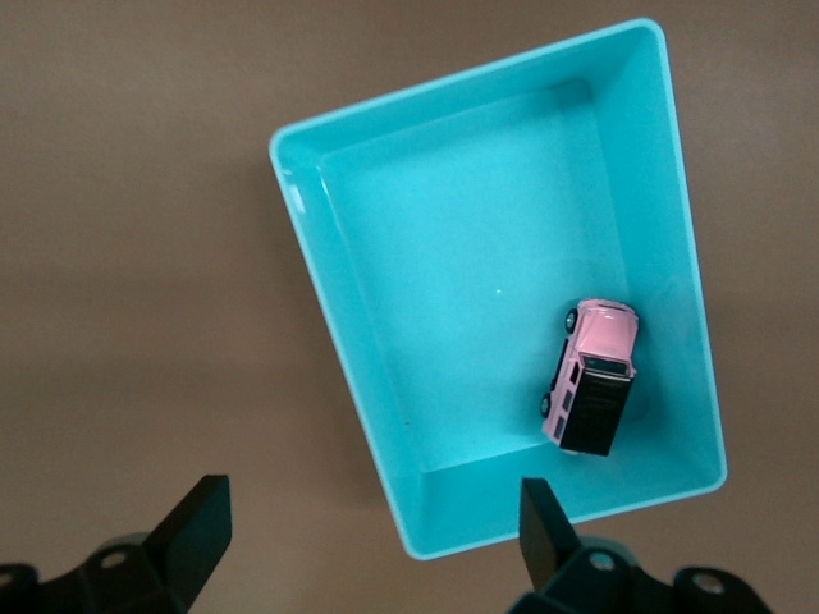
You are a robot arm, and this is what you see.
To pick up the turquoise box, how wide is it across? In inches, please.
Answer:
~9.5 inches
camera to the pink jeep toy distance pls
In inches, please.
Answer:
~15.0 inches
